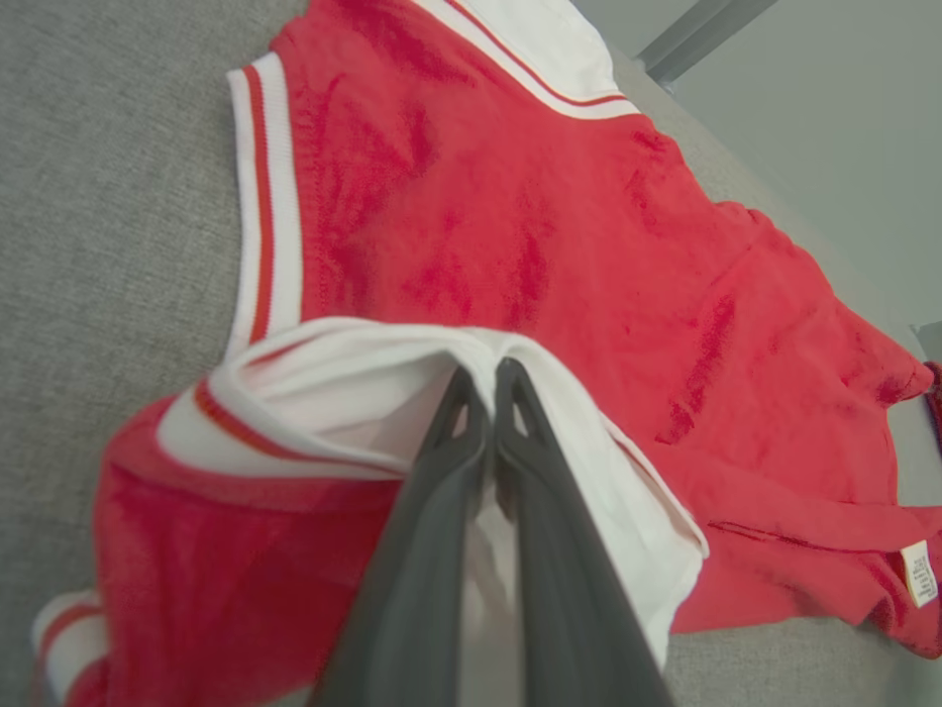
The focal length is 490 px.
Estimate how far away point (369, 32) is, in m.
0.17
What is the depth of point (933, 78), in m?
0.60
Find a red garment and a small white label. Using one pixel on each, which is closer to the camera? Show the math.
Red garment: pixel (473, 195), depth ≈ 16.6 cm
Small white label: pixel (922, 582), depth ≈ 25.6 cm
Depths: 16.6 < 25.6
Answer: red garment
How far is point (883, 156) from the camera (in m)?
0.72
